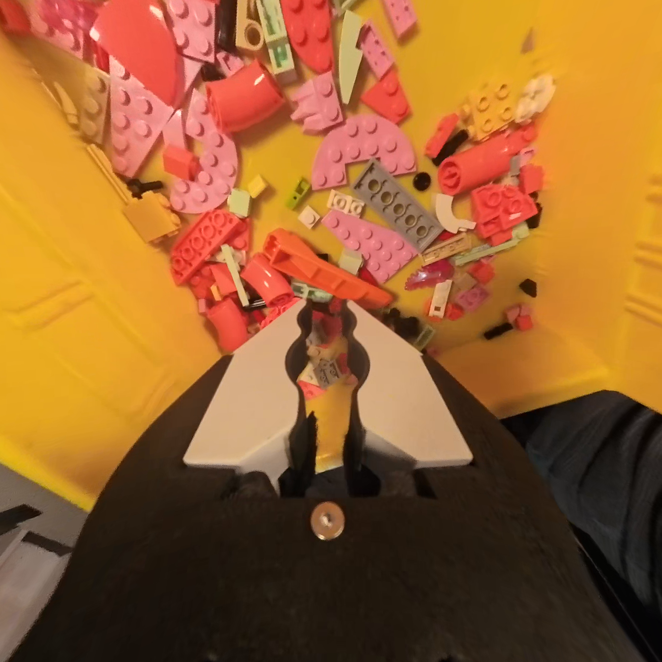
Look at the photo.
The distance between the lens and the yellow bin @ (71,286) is 10cm.
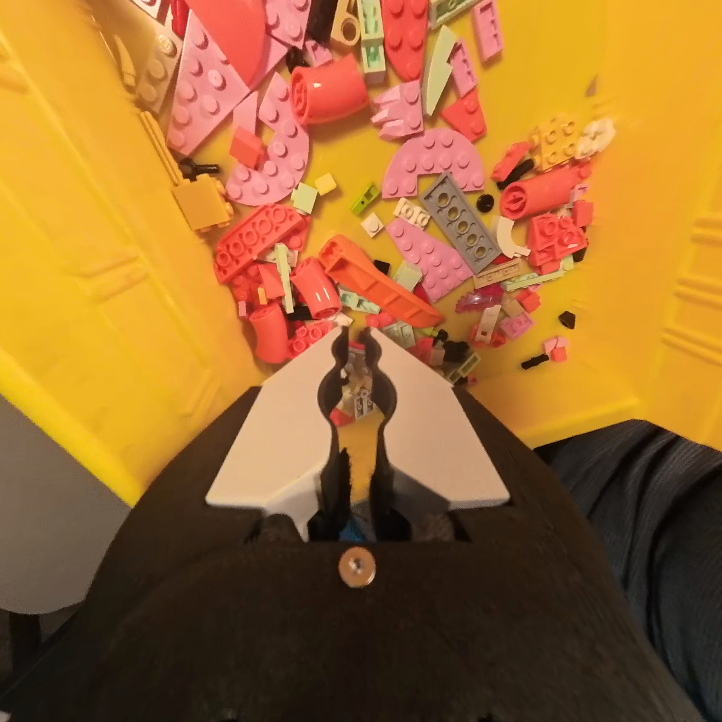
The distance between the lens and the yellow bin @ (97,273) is 8cm.
